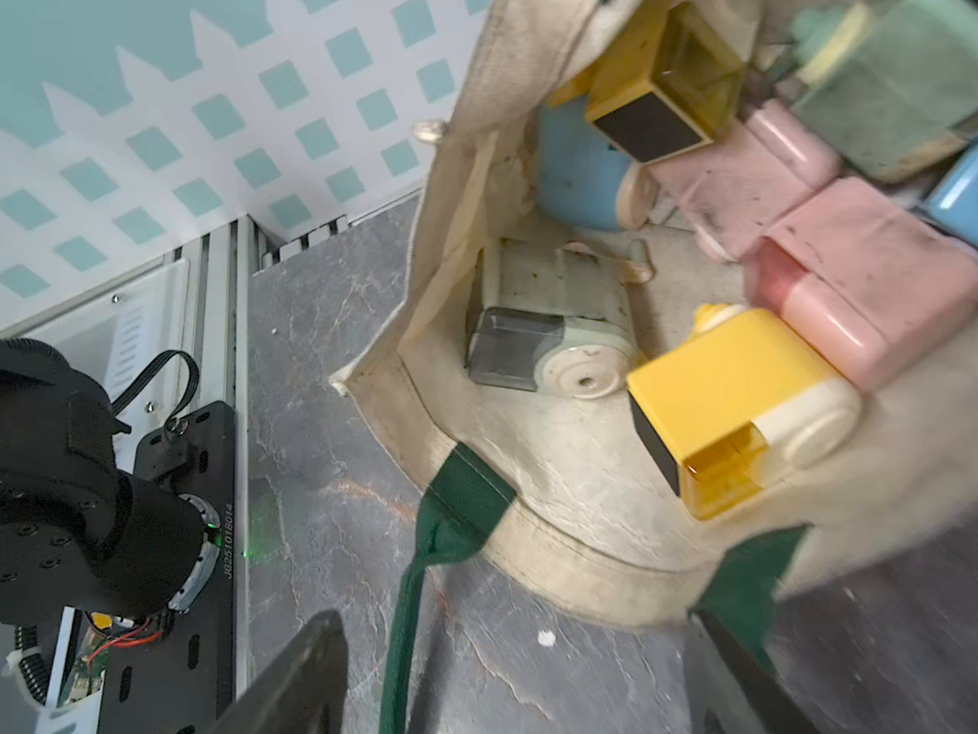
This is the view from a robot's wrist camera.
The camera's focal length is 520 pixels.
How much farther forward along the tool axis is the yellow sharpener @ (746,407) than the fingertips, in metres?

0.121m

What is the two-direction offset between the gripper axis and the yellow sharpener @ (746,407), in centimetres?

9.3cm to the right and 2.3cm down

